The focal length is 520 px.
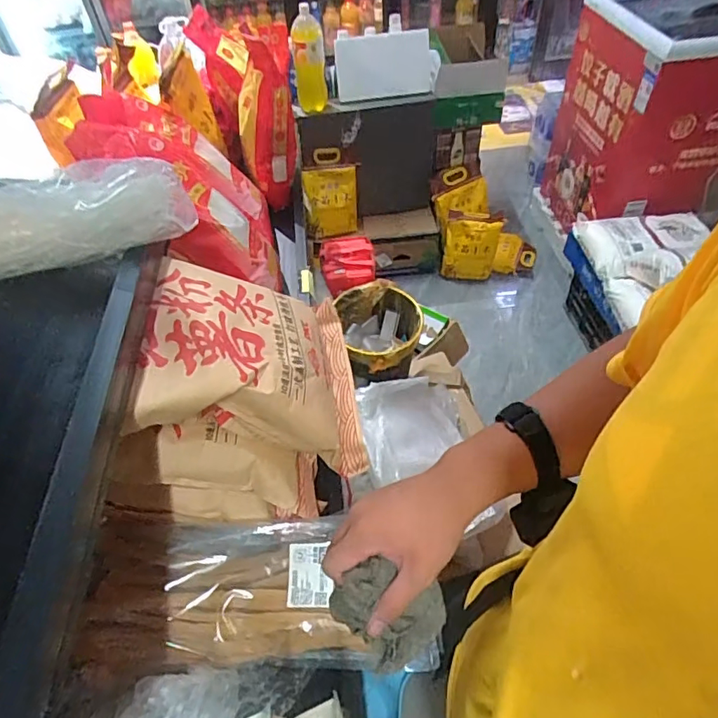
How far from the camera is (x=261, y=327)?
722mm

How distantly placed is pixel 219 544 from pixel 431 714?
21.22 inches

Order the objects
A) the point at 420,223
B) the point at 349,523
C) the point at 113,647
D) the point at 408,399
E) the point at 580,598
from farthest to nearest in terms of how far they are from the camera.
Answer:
the point at 420,223 → the point at 408,399 → the point at 113,647 → the point at 349,523 → the point at 580,598

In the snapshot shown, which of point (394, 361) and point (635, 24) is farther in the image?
point (635, 24)

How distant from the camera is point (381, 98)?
1771 millimetres

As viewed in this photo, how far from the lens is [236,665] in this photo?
26.47 inches

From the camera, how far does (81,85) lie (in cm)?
167.1

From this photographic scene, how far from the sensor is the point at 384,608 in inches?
15.62

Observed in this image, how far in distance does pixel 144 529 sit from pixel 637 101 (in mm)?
1604

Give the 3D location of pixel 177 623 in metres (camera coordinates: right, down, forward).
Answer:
(-0.236, 0.345, 0.671)

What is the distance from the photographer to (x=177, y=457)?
2.149ft

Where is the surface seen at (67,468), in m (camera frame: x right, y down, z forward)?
(-0.354, 0.133, 0.621)

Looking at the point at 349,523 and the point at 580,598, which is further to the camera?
the point at 349,523

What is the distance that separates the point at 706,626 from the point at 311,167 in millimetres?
1876

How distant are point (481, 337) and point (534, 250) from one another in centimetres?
48.8

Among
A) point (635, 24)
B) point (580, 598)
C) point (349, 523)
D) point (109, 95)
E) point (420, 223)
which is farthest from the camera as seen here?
point (420, 223)

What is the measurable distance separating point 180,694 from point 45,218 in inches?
22.22

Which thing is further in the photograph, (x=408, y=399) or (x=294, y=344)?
(x=408, y=399)

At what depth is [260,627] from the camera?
2.213 ft

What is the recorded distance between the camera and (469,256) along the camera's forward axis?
6.719ft

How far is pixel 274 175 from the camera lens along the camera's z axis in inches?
52.33

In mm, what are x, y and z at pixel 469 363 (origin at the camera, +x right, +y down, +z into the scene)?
(410, 15, 1935)

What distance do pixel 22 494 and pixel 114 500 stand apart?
0.109 meters
